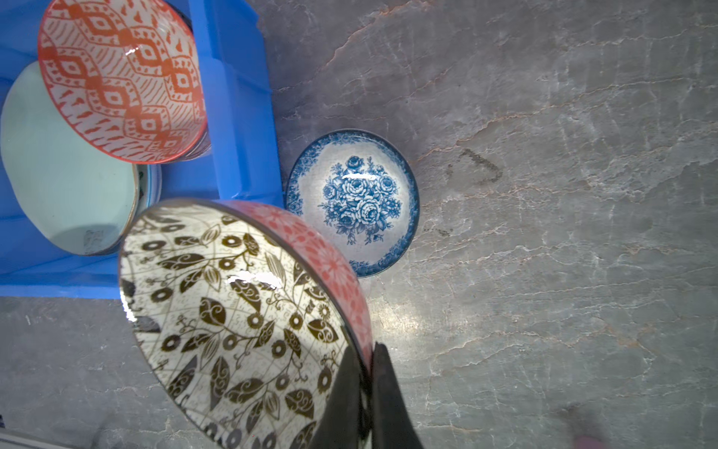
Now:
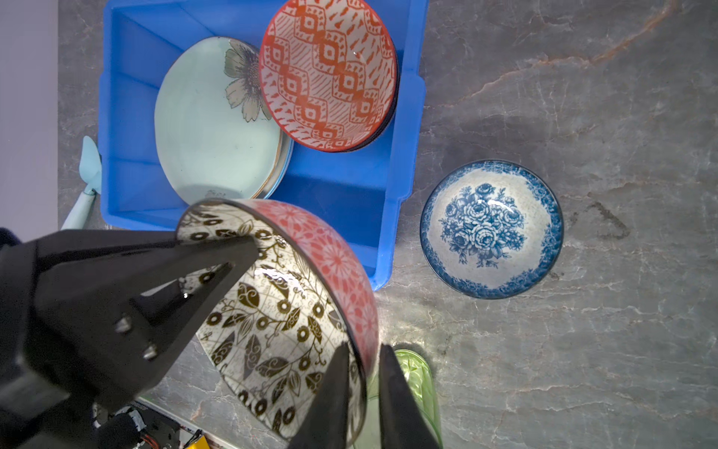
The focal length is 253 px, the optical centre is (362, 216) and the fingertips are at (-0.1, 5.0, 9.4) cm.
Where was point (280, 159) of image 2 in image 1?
[142, 181]
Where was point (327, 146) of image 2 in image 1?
[159, 157]
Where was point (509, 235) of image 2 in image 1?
[389, 204]
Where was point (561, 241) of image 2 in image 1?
[418, 200]
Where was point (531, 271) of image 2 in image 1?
[403, 237]
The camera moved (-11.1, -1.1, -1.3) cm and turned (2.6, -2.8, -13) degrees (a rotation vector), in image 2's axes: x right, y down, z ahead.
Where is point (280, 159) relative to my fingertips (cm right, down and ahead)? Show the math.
In image 1: (142, 181)
Lens distortion: small
Corrected for the turn = (142, 181) rotated by (-2.6, 2.8, 13) degrees = (176, 149)
Shift in x = 176 - 280 = -104 px
Pixels from centre = 176 - 362 = -186 px
Depth = (focal length · move right - pixels from centre · move ahead) / shift = (253 · (-11.1) - (-186) · (-1.3)) / (-104) = (-2808.3 - 241.8) / (-104) = -3050.1 / (-104) = 29.3 cm
Right of the camera ≈ -9.6 cm
Down from the camera ≈ -6.1 cm
Offset = (right, down, depth) - fingertips = (-9.6, -6.1, 29.3) - (-0.1, 5.0, 9.4) = (-9.5, -11.1, 19.9) cm
Between the fingers? no
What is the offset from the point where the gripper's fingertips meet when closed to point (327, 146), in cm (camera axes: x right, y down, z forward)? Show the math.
In image 1: (159, 157)
Lens distortion: small
Corrected for the turn = (159, 157) rotated by (-2.6, 2.8, 13) degrees = (197, 130)
Shift in x = 197 - 327 = -130 px
Pixels from centre = 197 - 362 = -165 px
Depth = (focal length · move right - pixels from centre · move ahead) / shift = (253 · (-11.1) - (-165) · (-1.3)) / (-130) = (-2808.3 - 214.5) / (-130) = -3022.8 / (-130) = 23.3 cm
Right of the camera ≈ -3.3 cm
Down from the camera ≈ -6.0 cm
Offset = (right, down, depth) - fingertips = (-3.3, -6.0, 23.3) - (-0.1, 5.0, 9.4) = (-3.2, -11.0, 13.9) cm
Between the fingers? no
